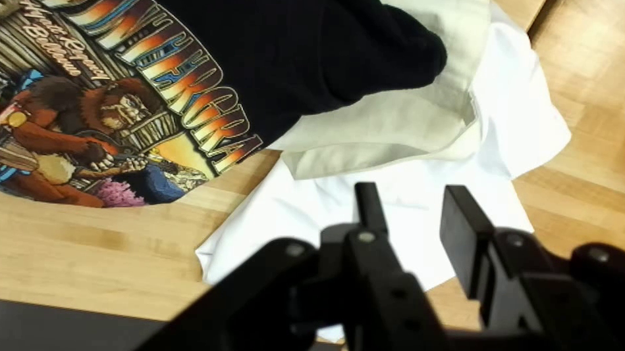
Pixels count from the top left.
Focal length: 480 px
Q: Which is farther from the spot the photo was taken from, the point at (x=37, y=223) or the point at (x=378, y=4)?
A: The point at (x=37, y=223)
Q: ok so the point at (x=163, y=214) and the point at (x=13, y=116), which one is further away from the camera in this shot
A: The point at (x=163, y=214)
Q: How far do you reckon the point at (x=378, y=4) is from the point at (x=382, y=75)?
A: 0.048 m
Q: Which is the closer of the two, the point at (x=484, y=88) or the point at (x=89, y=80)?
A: The point at (x=89, y=80)
